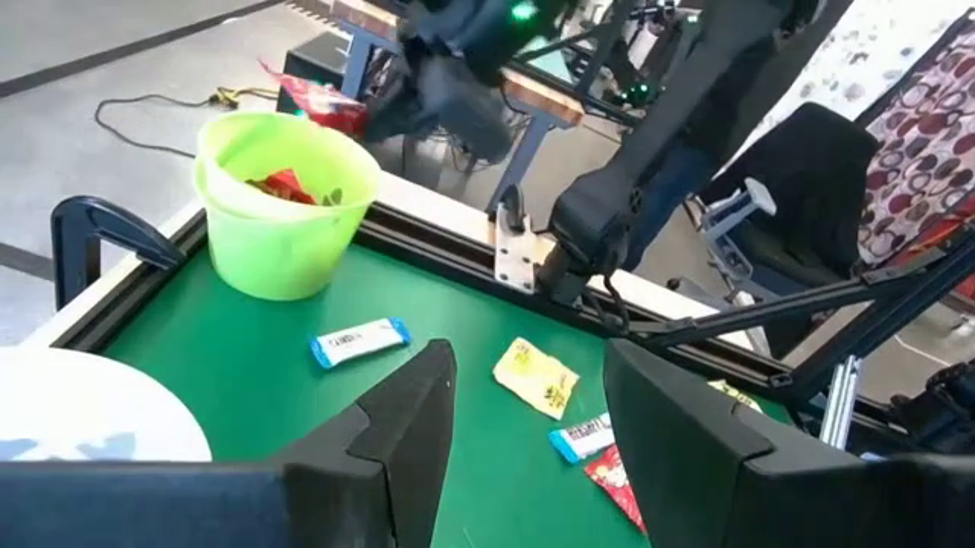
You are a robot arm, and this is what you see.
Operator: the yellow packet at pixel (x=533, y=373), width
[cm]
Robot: Roughly 8 cm.
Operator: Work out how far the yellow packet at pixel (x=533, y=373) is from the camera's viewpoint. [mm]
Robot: The yellow packet at pixel (x=533, y=373) sits about 497 mm away.
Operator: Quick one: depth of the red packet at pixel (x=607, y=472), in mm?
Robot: Approximately 435 mm.
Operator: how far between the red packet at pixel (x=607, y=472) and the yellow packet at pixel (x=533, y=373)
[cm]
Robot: The distance is about 11 cm.
